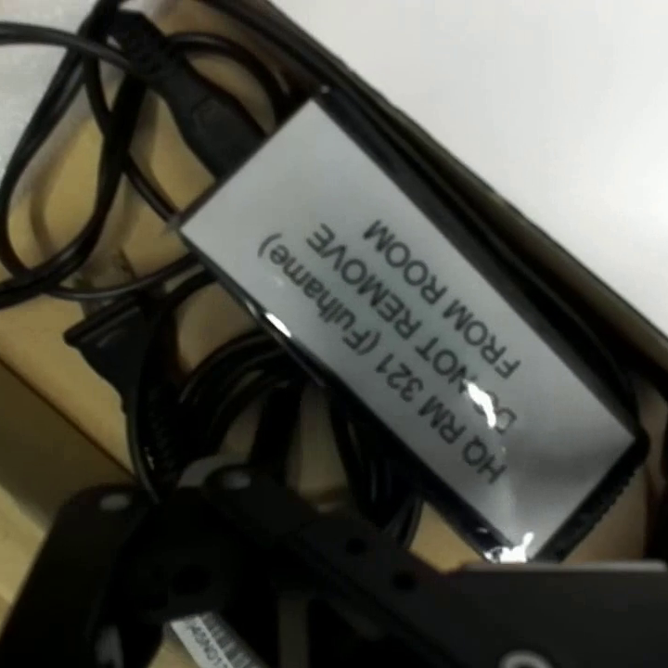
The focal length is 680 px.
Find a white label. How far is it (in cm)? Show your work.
Position in the image: (365, 286)
Endpoints: (246, 165), (576, 508)
Size in pixels = √((576 − 246)² + (508 − 165)²) = 476 px
Real size ≈ 10.4 cm
Distance = focal length × real size / size in pixels = 680 × 10.4 / 476 = 14.9 cm
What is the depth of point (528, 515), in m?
0.150
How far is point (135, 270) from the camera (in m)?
0.192
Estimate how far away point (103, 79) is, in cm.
18.2
